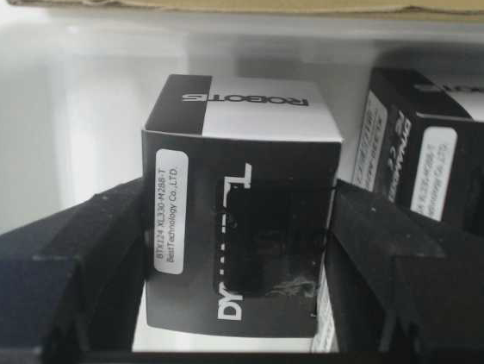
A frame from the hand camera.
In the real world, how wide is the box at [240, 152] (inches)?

Around 1.7 inches.

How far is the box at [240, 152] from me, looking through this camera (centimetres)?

Around 13.0 centimetres.

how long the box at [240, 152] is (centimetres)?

Around 7.5 centimetres.

